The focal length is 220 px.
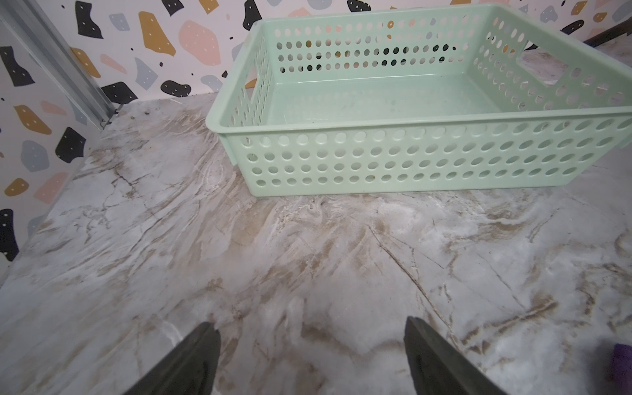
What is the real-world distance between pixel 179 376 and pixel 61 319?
17.9 cm

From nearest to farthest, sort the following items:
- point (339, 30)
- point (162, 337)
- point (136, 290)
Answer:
point (162, 337) → point (136, 290) → point (339, 30)

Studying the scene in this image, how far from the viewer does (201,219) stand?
213mm

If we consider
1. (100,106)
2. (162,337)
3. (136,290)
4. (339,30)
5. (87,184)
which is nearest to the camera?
(162,337)

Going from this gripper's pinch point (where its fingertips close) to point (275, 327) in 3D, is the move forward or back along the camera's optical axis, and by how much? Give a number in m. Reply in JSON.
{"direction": "forward", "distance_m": 0.059}

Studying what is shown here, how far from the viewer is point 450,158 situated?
183 millimetres

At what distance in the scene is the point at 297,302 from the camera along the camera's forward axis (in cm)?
16.4

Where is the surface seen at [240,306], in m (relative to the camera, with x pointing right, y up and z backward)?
(-0.053, -0.072, -0.164)

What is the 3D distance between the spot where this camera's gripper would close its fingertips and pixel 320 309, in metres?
0.069

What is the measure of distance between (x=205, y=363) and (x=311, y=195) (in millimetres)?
158

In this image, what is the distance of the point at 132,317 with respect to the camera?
0.535 feet

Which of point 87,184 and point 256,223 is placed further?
point 87,184

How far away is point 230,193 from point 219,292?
0.095m

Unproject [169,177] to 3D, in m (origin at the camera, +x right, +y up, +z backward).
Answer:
(-0.162, 0.027, -0.249)

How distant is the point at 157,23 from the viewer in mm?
321

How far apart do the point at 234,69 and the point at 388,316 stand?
24.8cm

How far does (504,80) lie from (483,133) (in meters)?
0.188

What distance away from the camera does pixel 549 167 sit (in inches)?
7.52

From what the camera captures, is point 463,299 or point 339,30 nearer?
point 463,299

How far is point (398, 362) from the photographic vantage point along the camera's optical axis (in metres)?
0.139

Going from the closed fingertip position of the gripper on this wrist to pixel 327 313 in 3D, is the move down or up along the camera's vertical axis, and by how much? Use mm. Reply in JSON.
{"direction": "down", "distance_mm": 24}

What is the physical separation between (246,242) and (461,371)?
0.547 ft

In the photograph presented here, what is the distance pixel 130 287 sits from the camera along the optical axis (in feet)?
0.580

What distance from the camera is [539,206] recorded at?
20.4 centimetres

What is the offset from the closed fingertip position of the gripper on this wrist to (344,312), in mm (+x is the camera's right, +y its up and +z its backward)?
(22, -23, -63)

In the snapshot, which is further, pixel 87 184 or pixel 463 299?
pixel 87 184

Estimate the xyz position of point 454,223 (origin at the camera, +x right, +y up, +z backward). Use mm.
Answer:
(126, -17, -197)
